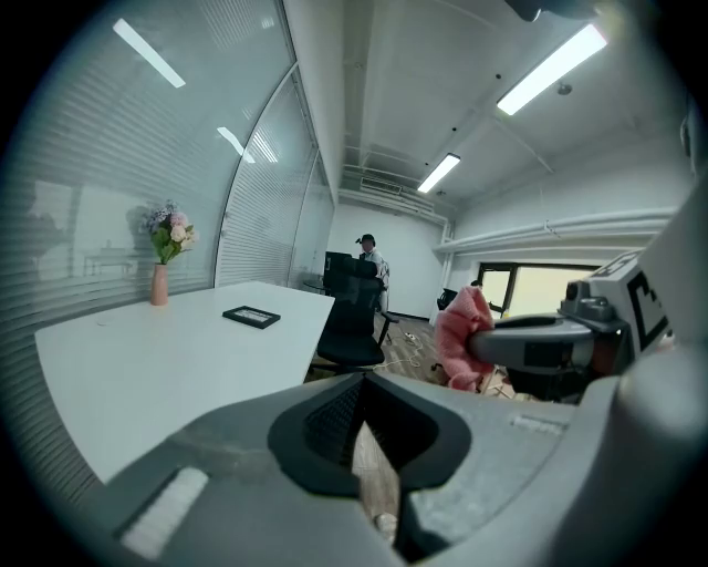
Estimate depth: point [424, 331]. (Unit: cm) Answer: approx. 363.1 centimetres
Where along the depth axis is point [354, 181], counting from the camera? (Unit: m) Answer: approx. 3.713 metres
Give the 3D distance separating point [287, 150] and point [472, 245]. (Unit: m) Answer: approx. 3.757 metres
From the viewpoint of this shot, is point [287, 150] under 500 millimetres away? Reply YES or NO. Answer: NO
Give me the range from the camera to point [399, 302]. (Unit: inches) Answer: approx. 174.6 inches
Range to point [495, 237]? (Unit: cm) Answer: approx. 250.8 centimetres
